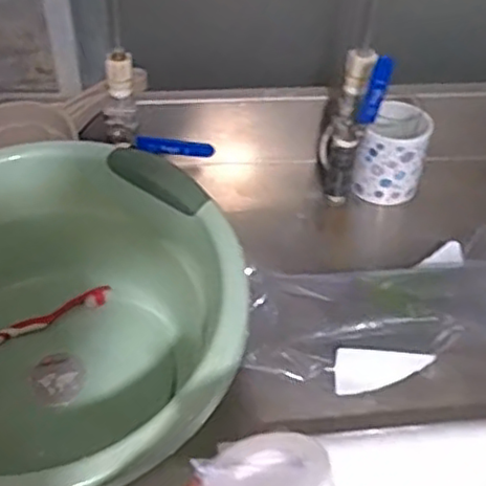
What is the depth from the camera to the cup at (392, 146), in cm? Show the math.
Opposite edges: (405, 102), (377, 205)
True size across the view ≈ 12.7 cm
Size in the image = √((405 - 377)² + (205 - 102)²) = 107 px
Focal length ≈ 680 px
Depth = focal length × true size / size in the image = 680 × 12.7 / 107 = 80.7 cm
